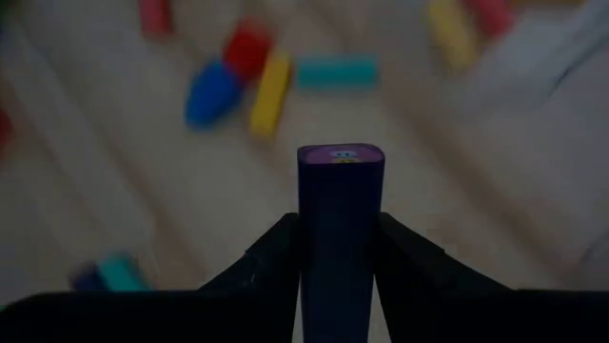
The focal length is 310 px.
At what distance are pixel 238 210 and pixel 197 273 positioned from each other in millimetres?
73

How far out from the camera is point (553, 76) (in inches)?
11.44

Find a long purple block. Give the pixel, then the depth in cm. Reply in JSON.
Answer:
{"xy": [339, 219], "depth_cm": 9.1}

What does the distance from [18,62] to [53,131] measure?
9.1cm

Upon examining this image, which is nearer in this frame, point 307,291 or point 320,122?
point 307,291

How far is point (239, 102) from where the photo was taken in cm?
30.8

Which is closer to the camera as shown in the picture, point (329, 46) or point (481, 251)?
point (481, 251)

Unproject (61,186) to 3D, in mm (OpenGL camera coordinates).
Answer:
(-255, -14, -317)

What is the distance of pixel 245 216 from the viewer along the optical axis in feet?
0.984

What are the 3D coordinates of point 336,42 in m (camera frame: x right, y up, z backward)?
(0.030, 0.132, -0.310)

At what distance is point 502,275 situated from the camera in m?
0.277

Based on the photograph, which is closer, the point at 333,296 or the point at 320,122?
the point at 333,296

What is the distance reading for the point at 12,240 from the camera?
0.315 metres

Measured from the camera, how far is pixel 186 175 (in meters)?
0.308

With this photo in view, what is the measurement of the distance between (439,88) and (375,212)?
250 mm

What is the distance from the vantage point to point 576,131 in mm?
284

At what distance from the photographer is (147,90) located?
1.052 ft
